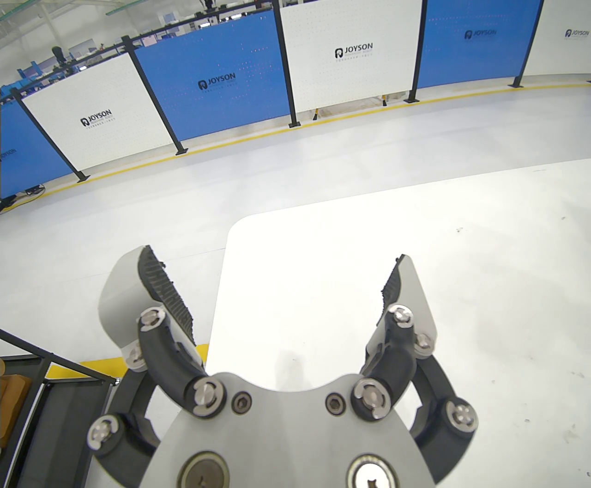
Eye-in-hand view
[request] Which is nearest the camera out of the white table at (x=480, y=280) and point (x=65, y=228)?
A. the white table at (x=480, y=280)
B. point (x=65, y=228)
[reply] A
